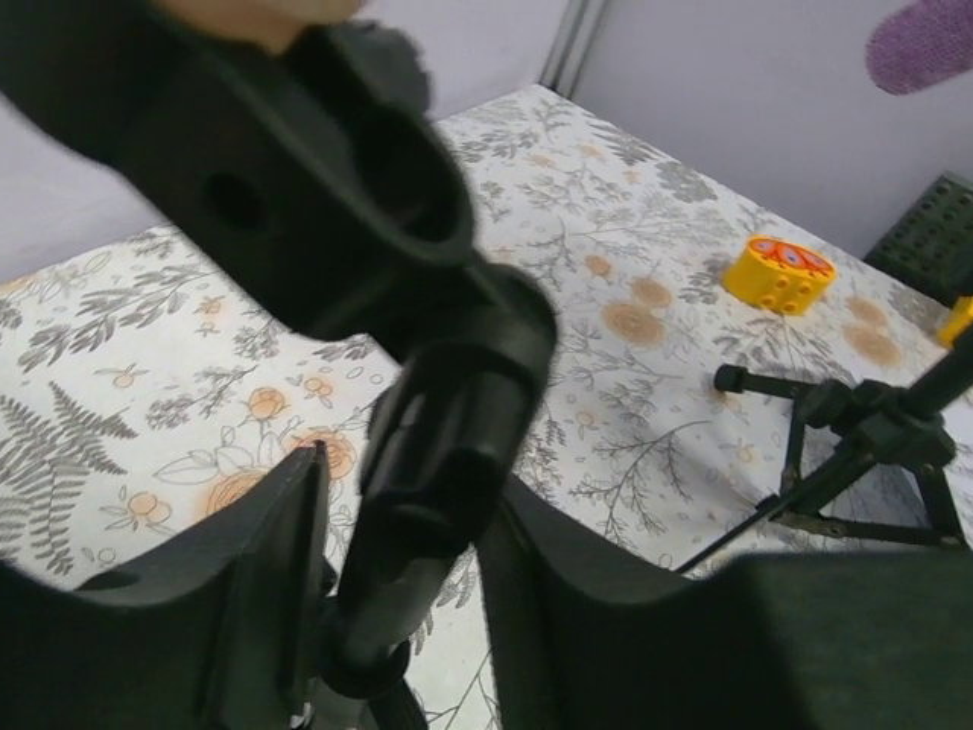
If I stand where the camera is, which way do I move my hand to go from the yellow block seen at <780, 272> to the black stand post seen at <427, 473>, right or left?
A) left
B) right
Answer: A)
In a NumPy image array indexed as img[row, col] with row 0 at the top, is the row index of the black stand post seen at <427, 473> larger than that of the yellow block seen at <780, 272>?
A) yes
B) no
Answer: A)
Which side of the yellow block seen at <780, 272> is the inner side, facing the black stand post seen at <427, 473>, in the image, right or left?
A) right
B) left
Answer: B)
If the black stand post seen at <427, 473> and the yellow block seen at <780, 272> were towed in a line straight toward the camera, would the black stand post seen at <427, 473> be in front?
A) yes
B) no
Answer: A)
